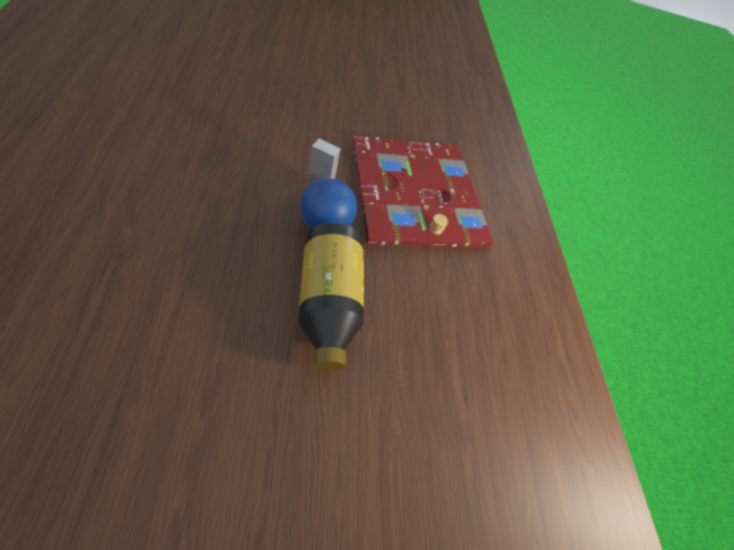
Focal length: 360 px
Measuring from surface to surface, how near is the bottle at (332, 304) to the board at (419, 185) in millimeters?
32
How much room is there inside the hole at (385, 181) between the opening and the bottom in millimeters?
4
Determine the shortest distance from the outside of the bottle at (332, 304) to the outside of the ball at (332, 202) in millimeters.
17
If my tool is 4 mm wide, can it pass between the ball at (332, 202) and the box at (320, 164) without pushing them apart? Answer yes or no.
yes
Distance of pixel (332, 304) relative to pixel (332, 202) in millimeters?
128
